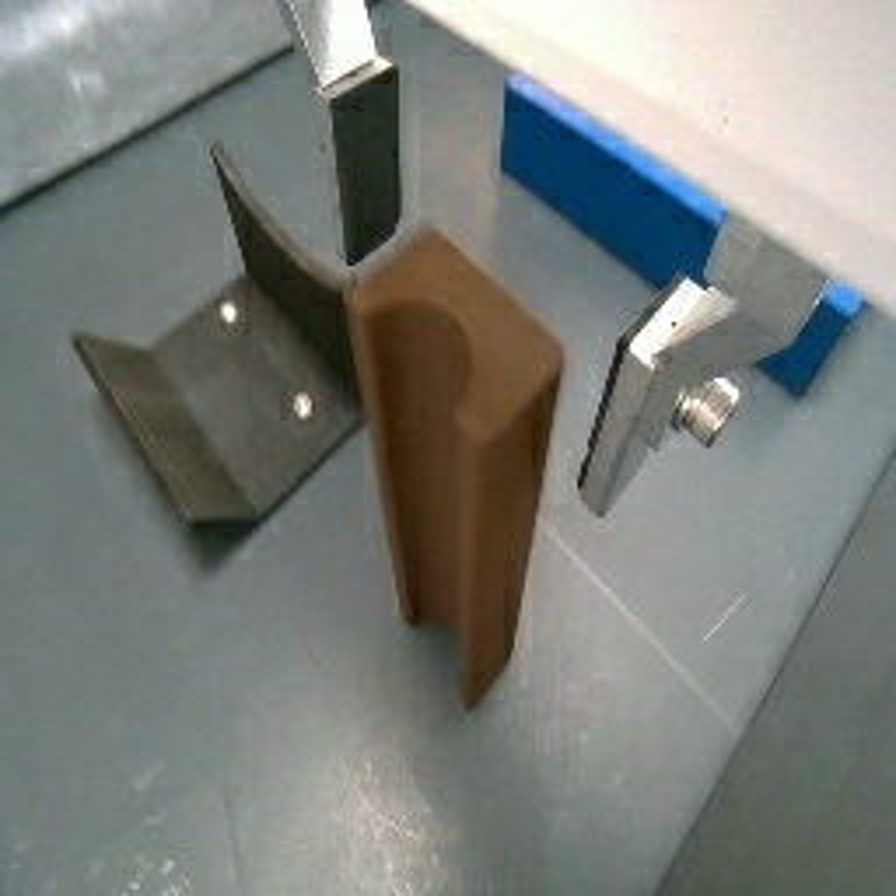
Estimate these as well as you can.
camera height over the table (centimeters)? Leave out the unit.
24.2
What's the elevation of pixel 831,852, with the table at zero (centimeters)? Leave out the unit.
3.9
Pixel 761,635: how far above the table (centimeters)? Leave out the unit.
0.0
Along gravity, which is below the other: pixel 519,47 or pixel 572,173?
pixel 572,173
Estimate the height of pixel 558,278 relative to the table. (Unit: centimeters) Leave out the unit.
0.0
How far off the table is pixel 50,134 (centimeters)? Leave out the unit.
2.0
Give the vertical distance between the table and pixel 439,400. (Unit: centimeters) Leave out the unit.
12.2
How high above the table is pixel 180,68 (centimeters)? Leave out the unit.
1.9
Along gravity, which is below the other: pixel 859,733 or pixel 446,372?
pixel 859,733
